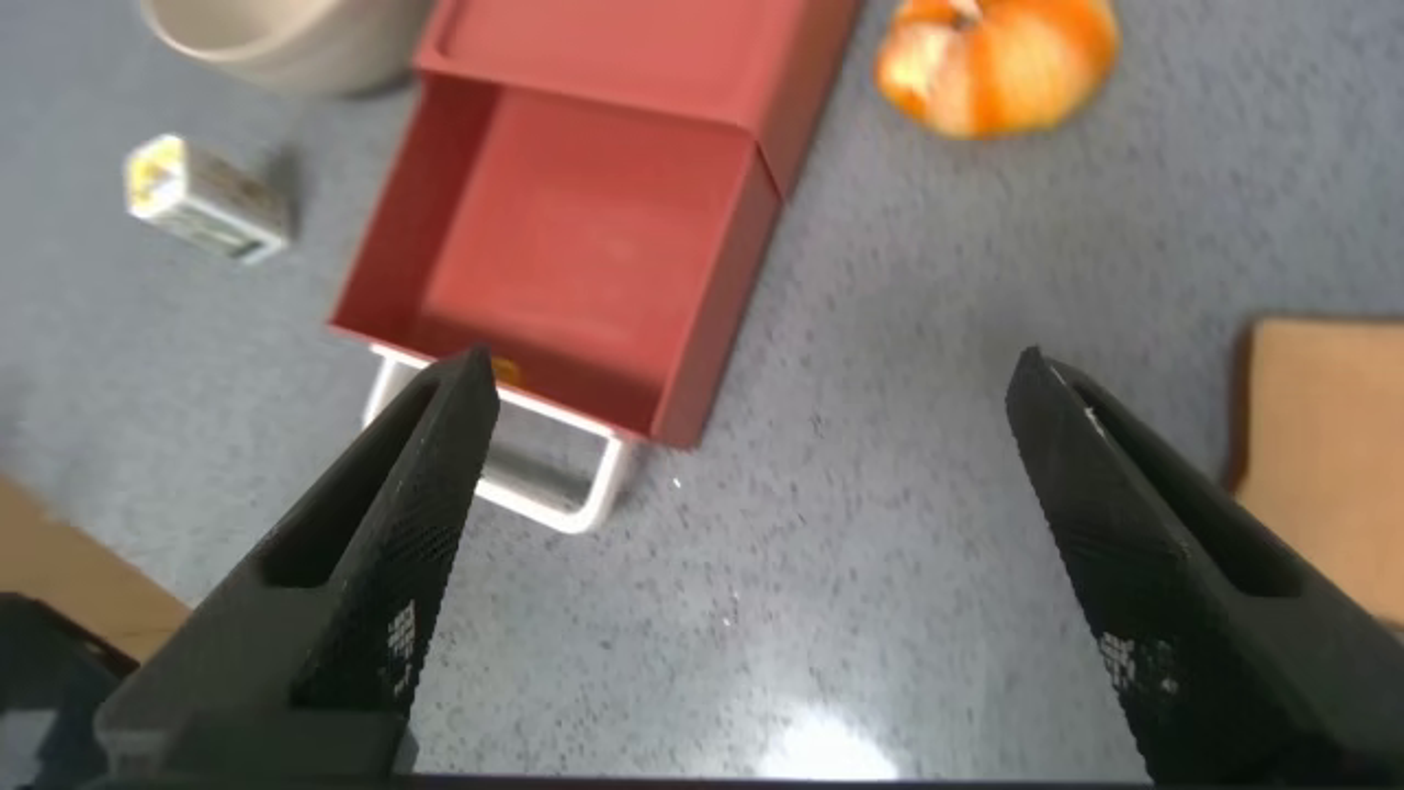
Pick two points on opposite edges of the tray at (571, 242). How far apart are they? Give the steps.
Actual size ≈ 20.5 cm
Edge pixels: (401, 151), (755, 283)
Size in pixels = √((755 - 401)² + (283 - 151)²) = 378 px
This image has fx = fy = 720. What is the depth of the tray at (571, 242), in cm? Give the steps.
Depth = focal length · actual size / size in pixels = 720 · 20.5 / 378 = 39.0 cm
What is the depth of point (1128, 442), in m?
0.098
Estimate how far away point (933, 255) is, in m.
0.345
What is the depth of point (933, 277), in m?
0.343
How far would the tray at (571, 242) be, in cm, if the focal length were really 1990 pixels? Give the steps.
Depth = focal length · actual size / size in pixels = 1990 · 20.5 / 378 = 107.9 cm
